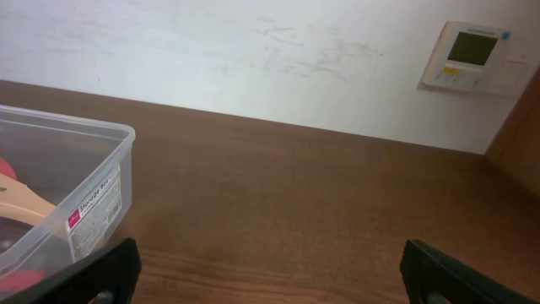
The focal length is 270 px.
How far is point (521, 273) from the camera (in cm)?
34.1
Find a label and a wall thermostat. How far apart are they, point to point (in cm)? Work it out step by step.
Label: pixel (93, 216), depth ~ 23.8 cm
Wall thermostat: pixel (467, 54), depth ~ 55.4 cm
Gap across the image ~ 61.7 cm
Depth gap = 55.4 - 23.8 = 31.6 cm
Straight-line distance = sqrt(gap across the image**2 + depth gap**2) = sqrt(61.7**2 + 31.6**2) = 69.3 cm
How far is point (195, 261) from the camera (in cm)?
28.3
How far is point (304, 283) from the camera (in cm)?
28.0
